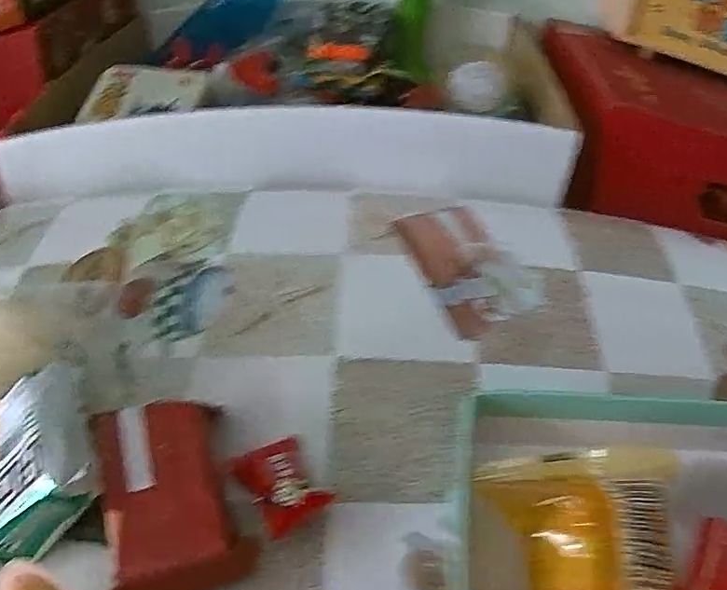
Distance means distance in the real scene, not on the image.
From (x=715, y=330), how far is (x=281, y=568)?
25.1cm

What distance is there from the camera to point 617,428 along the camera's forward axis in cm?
20.5

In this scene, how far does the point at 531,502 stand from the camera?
0.162 meters

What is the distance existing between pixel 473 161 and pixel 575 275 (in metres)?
0.109

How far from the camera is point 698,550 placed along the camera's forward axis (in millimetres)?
140

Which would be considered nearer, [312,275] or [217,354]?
[217,354]

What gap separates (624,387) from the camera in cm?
24.1

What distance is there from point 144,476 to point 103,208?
0.215m

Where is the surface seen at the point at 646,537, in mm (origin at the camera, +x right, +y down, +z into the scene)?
(78, 64, 134)

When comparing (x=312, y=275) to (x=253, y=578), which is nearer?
(x=253, y=578)

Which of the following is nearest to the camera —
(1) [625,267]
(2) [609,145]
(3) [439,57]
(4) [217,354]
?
(4) [217,354]

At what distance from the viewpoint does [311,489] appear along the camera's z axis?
0.190m

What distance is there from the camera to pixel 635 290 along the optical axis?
28.6 centimetres

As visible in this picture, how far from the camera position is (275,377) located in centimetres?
24.0

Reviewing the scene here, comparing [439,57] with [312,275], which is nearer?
[312,275]

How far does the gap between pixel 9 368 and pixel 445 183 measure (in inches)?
10.75

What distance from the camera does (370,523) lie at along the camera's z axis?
19.3cm

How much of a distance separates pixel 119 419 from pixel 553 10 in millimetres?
593

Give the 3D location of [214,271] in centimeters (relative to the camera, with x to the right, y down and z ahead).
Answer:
(-7.5, -1.4, 28.6)

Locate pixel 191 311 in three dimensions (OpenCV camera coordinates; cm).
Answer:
(-8.2, 0.5, 26.7)

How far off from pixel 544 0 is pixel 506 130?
32.6 cm

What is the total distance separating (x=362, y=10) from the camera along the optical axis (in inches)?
20.89

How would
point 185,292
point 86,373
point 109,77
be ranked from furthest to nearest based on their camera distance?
1. point 109,77
2. point 185,292
3. point 86,373
